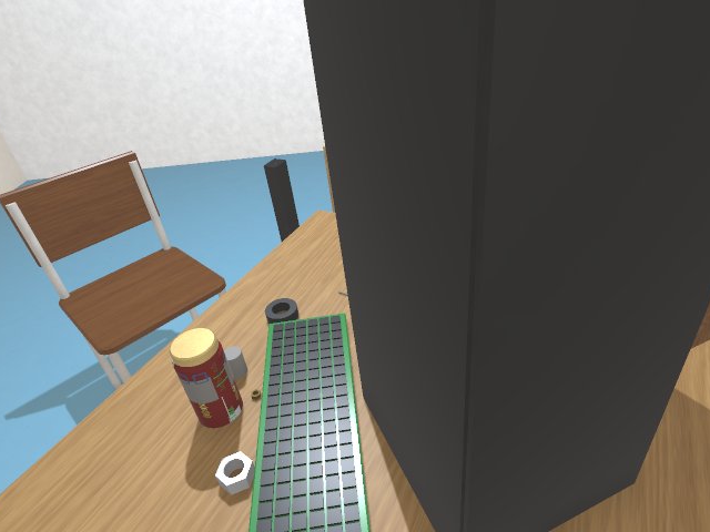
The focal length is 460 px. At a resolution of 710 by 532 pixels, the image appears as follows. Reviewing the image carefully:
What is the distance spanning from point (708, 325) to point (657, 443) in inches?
7.82

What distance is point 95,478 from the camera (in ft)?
1.945

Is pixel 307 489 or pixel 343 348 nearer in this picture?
pixel 307 489

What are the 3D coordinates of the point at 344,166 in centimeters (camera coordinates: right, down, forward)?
(-0.9, -8.6, 40.4)

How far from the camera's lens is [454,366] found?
0.306 metres

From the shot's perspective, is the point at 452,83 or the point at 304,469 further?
the point at 304,469

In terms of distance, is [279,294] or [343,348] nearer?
[343,348]

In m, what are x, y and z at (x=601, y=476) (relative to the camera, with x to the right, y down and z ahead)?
(0.247, 0.210, 0.456)

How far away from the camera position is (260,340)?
2.524 feet

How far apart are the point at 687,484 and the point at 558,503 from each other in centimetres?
17.2

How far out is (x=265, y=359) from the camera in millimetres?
714

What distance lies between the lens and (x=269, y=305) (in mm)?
814

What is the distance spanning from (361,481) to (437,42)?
475mm

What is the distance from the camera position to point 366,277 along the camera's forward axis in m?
0.444

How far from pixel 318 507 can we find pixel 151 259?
1.493 meters

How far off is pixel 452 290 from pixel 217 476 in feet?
1.390

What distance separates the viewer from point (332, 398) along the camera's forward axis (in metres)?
0.632

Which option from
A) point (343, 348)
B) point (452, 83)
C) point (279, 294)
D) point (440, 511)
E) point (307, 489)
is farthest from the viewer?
point (279, 294)

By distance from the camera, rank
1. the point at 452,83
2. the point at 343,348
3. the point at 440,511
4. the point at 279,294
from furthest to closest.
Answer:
the point at 279,294, the point at 343,348, the point at 440,511, the point at 452,83

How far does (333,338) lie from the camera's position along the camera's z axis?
0.729 meters

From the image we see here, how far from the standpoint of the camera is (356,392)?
656mm

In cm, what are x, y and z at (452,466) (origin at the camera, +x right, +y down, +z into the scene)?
(7.9, 16.2, 37.2)

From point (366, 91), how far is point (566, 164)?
142 millimetres
